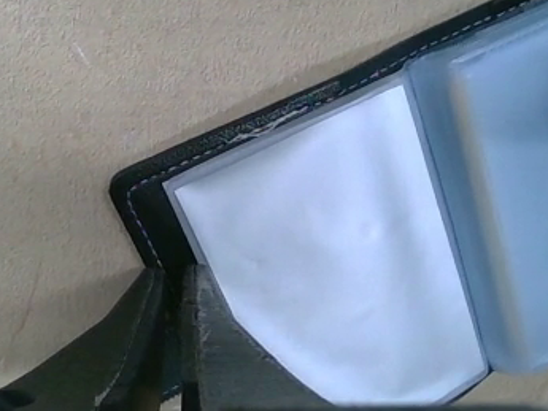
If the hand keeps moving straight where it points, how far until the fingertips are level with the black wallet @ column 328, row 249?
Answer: 7 mm.
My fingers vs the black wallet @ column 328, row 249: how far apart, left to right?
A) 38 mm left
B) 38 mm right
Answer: B) 38 mm right
